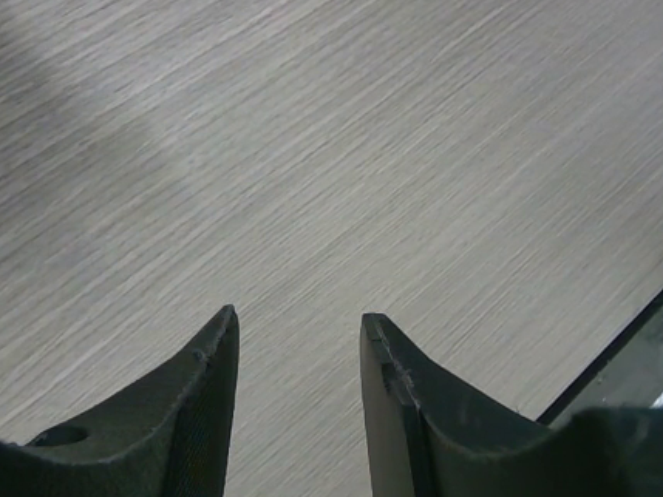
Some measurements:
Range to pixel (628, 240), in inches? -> 16.2in
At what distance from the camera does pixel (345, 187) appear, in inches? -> 9.8in
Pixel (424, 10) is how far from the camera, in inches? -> 9.5in
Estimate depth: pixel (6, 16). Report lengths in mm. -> 158mm
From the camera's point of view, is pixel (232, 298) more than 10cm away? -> yes
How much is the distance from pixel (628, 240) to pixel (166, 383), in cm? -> 39.0cm
